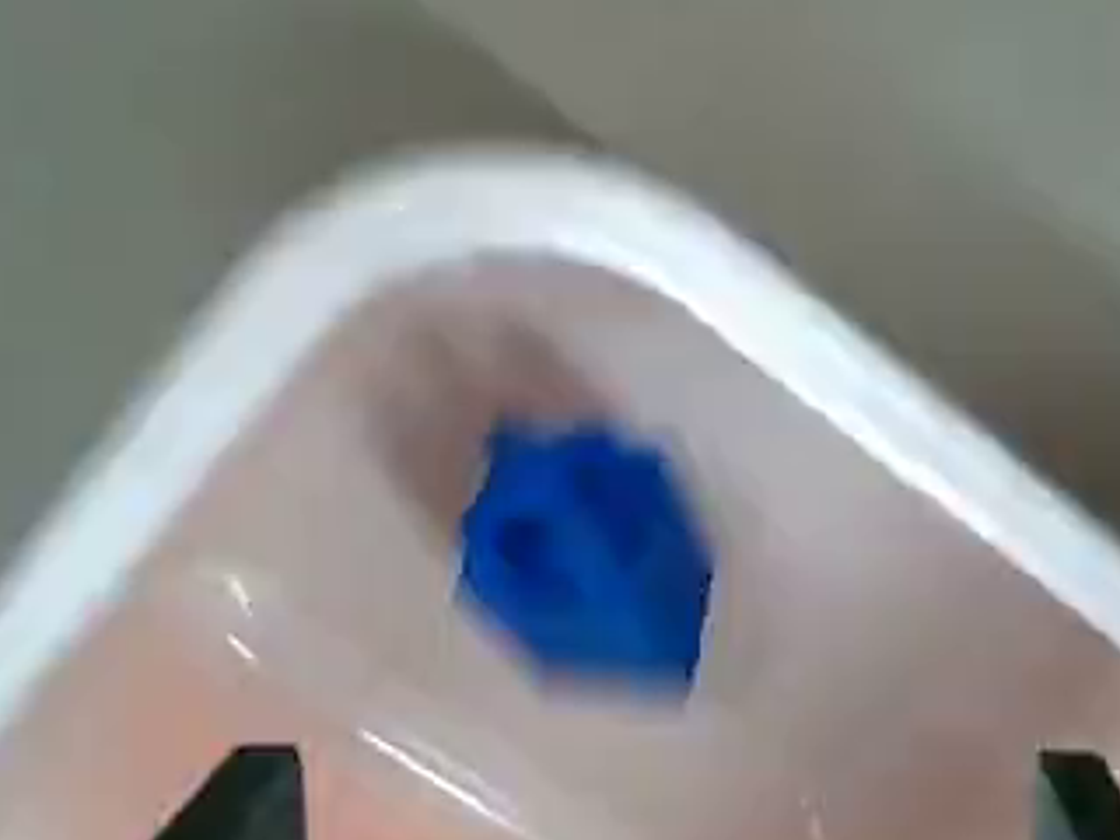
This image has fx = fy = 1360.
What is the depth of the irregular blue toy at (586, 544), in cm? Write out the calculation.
Real size ~ 6.9 cm
Endpoints: (571, 678), (601, 424)
Size in pixels = sqrt((601 - 571)**2 + (678 - 424)**2) = 256 px
Distance from the camera = focal length * real size / size in pixels = 1360 * 6.9 / 256 = 36.7 cm
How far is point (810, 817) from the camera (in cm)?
42.8
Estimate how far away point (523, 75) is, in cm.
36.5
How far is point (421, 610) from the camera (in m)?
0.388
